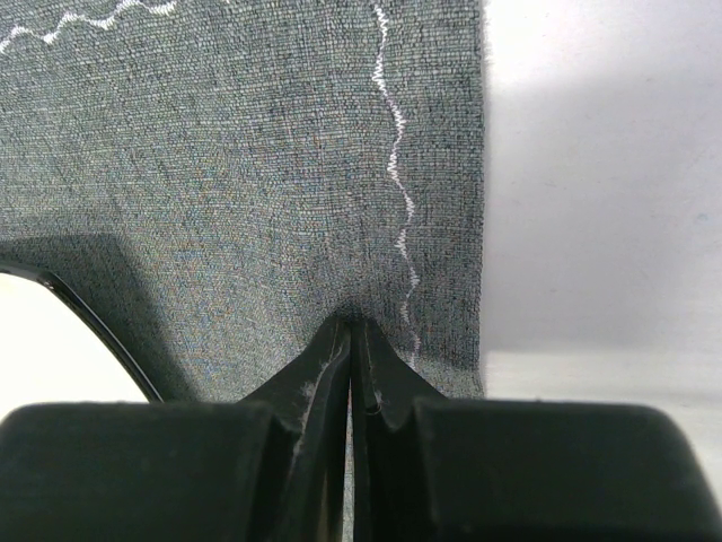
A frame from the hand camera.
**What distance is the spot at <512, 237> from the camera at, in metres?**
approx. 0.117 metres

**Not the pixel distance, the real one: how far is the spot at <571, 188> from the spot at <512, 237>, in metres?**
approx. 0.019 metres

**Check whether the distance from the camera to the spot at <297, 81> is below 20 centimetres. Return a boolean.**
true

